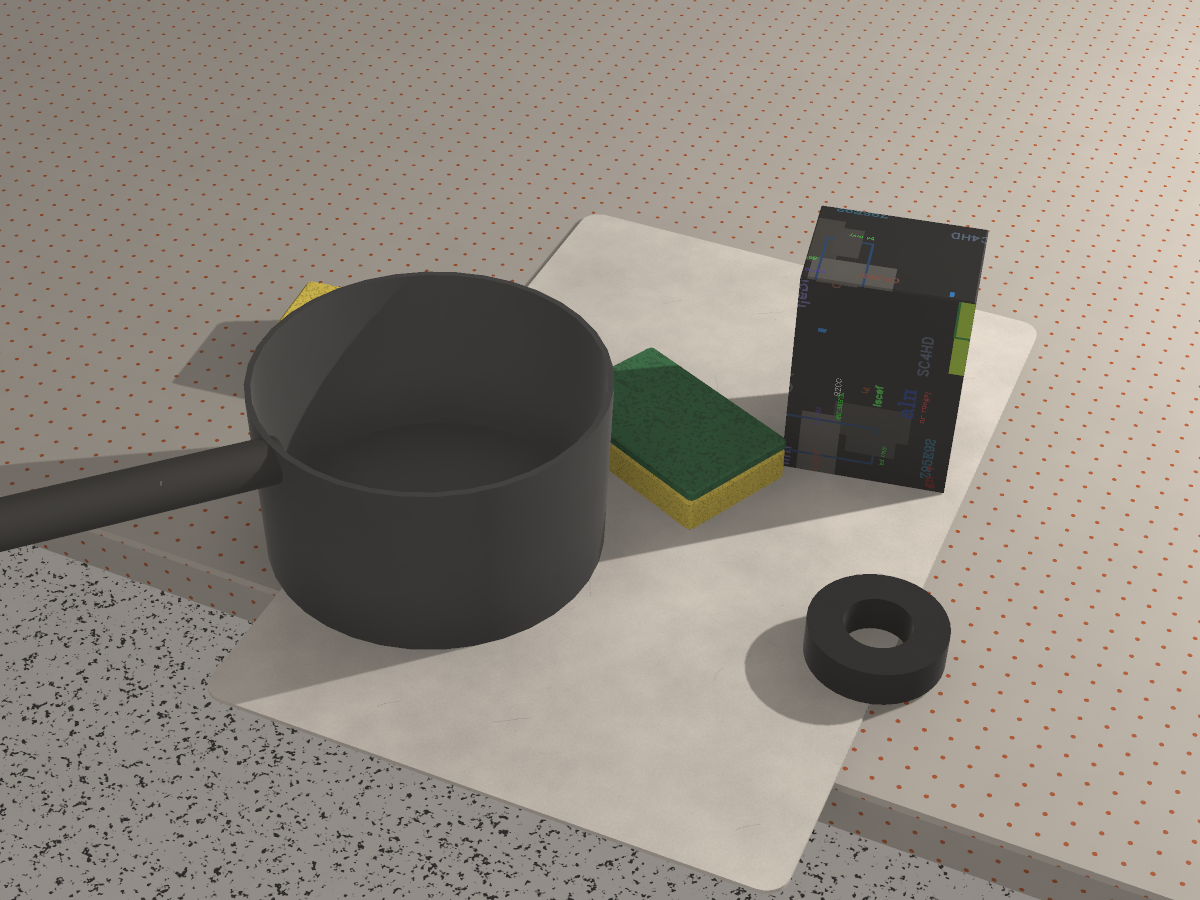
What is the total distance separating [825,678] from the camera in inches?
35.98

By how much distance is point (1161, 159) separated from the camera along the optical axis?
128.1cm

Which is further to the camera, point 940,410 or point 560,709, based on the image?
point 940,410

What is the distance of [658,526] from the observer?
99.8cm

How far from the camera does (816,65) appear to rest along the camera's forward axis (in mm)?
1366

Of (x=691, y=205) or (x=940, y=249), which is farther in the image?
(x=691, y=205)

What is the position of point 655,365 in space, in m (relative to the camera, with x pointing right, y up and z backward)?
(0.029, 0.044, -1.057)

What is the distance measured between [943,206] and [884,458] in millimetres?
273

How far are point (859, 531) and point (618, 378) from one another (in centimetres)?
15.0

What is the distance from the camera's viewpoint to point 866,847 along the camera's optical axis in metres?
1.860

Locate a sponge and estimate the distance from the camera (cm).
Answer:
(686, 441), 100.9 cm

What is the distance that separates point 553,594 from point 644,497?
0.320 ft

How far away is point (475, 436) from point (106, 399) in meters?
0.200

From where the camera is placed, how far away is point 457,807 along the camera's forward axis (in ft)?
6.188

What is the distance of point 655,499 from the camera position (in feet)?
3.297

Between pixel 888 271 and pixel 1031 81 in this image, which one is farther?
pixel 1031 81

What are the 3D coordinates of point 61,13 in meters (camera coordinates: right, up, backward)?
(-0.373, 0.302, -1.400)

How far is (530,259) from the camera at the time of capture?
1180 millimetres
